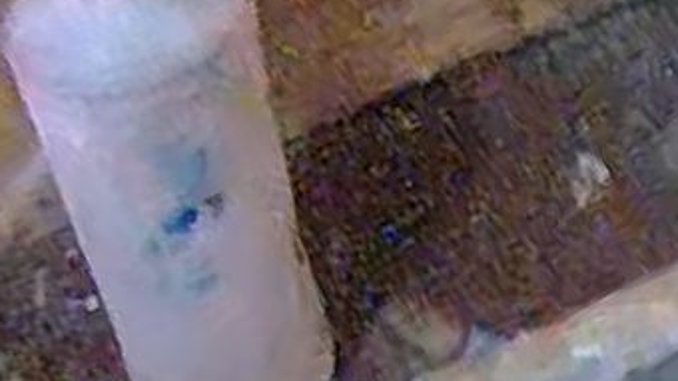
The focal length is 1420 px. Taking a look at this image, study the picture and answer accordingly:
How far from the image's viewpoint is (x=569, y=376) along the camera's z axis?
55.8 cm

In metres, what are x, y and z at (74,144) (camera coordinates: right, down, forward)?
(-0.087, -0.015, 0.481)

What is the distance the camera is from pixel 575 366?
1.834ft

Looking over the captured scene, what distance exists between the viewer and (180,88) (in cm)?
45.7

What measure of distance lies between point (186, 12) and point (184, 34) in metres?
0.011

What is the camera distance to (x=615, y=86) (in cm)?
72.4

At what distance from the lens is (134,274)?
514 millimetres

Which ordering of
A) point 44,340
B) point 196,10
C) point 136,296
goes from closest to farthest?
point 196,10
point 136,296
point 44,340

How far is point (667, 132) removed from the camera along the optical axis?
0.686m

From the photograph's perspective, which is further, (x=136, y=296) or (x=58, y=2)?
(x=136, y=296)

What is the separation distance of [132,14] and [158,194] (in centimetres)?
6.6

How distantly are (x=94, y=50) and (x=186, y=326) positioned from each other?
0.410 ft

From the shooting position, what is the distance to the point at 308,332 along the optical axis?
578 mm

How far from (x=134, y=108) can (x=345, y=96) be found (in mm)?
266

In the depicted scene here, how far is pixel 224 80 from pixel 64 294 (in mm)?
233

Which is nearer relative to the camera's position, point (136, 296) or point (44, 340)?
point (136, 296)

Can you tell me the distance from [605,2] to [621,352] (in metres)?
0.281

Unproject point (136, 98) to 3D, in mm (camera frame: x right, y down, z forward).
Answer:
(-64, -29, 460)

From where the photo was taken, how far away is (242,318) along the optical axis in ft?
1.772

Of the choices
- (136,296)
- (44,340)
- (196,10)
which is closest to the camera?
(196,10)

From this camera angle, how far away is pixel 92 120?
471 mm

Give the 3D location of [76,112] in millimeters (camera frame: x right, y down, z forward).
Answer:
(-85, -25, 470)
